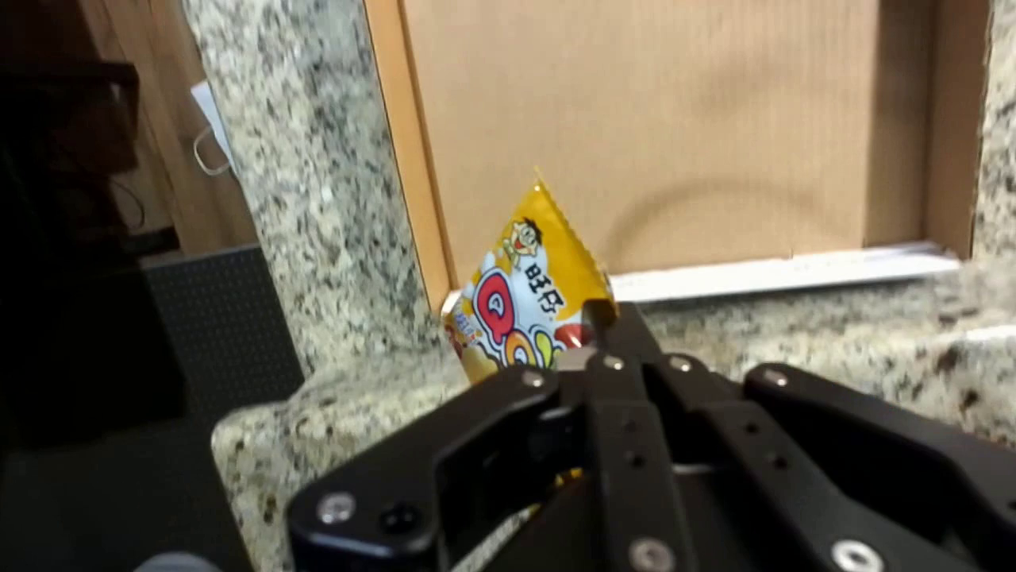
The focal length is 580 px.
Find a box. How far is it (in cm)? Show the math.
Position in the image: (746, 129)
Endpoints: (395, 154), (978, 154)
Span in the image = 978 - 395 = 583 px
Physical span ~ 33.3 cm
Depth = focal length * physical span / span in the image = 580 * 33.3 / 583 = 33.1 cm
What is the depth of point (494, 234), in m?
0.405
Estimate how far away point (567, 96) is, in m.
0.371
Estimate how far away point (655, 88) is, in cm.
36.2
